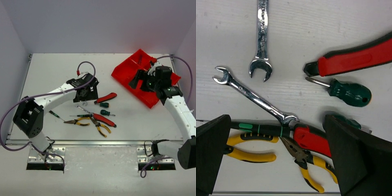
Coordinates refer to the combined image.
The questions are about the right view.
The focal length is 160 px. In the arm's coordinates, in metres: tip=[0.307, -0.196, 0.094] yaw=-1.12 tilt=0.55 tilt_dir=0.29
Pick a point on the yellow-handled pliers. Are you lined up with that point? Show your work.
Yellow-handled pliers: pixel (253, 139)
Spot straight below the gripper: (273, 91)
Offset right in the image ≈ -0.033 m
Offset up in the image ≈ -0.074 m
Image right, in the arm's axes = (cos(yaw), sin(yaw)) = (cos(-1.12), sin(-1.12)) = (0.436, -0.900)
Image up, in the arm's axes = (-sin(yaw), cos(yaw)) = (0.900, 0.436)
Move = offset right × image right + offset up × image up = -0.033 × (0.436, -0.900) + (-0.074) × (0.900, 0.436) = (-0.081, -0.003) m
Target = tip + move = (0.307, -0.196) + (-0.081, -0.003) = (0.226, -0.199) m
Length of the move = √((-0.081)² + (-0.003)²) = 0.081 m
Lined up (within 0.02 m)? 0.081 ≥ 0.02, so no
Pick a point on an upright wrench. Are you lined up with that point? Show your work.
Upright wrench: pixel (261, 40)
Spot straight below the gripper: (273, 91)
Offset right in the image ≈ -0.014 m
Offset up in the image ≈ 0.069 m
Image right, in the arm's axes = (cos(yaw), sin(yaw)) = (cos(-1.12), sin(-1.12)) = (0.436, -0.900)
Image up, in the arm's axes = (-sin(yaw), cos(yaw)) = (0.900, 0.436)
Move = offset right × image right + offset up × image up = -0.014 × (0.436, -0.900) + 0.069 × (0.900, 0.436) = (0.056, 0.043) m
Target = tip + move = (0.307, -0.196) + (0.056, 0.043) = (0.363, -0.153) m
Length of the move = √(0.056² + 0.043²) = 0.071 m
Lined up (within 0.02 m)? 0.071 ≥ 0.02, so no
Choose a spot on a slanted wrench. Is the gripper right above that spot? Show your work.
Slanted wrench: pixel (253, 95)
Spot straight below the gripper: (273, 91)
Offset right in the image ≈ -0.029 m
Offset up in the image ≈ -0.006 m
Image right, in the arm's axes = (cos(yaw), sin(yaw)) = (cos(-1.12), sin(-1.12)) = (0.436, -0.900)
Image up, in the arm's axes = (-sin(yaw), cos(yaw)) = (0.900, 0.436)
Move = offset right × image right + offset up × image up = -0.029 × (0.436, -0.900) + (-0.006) × (0.900, 0.436) = (-0.018, 0.023) m
Target = tip + move = (0.307, -0.196) + (-0.018, 0.023) = (0.289, -0.173) m
Length of the move = √((-0.018)² + 0.023²) = 0.029 m
Lined up (within 0.02 m)? 0.029 ≥ 0.02, so no
